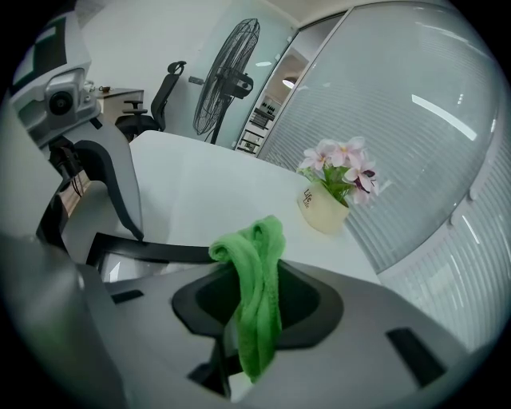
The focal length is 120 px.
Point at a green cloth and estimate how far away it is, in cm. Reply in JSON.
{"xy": [254, 249], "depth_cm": 9.4}
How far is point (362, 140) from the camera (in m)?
0.149
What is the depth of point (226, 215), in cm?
16.1
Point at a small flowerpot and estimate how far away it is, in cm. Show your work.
Position in the image: (322, 211)
Endpoints: (310, 224), (332, 196)
Size in pixels = sqrt((332 - 310)^2 + (224 - 196)^2) = 36 px
Actual size ≈ 7.3 cm
Distance from the camera = focal length * actual size / size in pixels = 120 * 7.3 / 36 = 24.3 cm
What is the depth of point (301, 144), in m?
0.644
